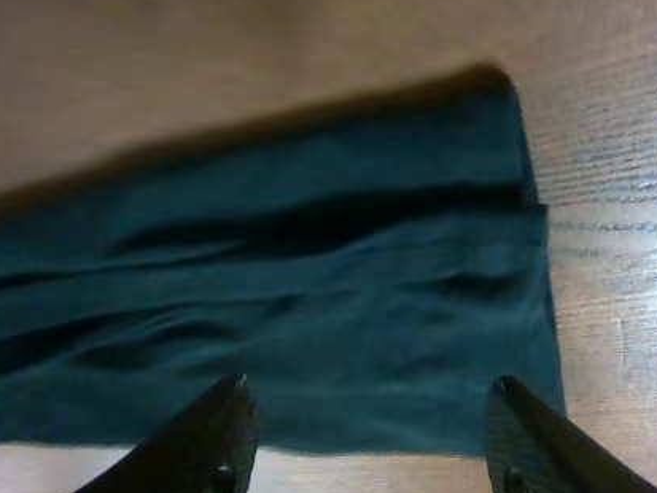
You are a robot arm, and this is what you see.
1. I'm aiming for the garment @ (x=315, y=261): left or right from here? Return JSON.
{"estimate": "left"}
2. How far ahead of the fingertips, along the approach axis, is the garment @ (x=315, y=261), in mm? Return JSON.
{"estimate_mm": 95}
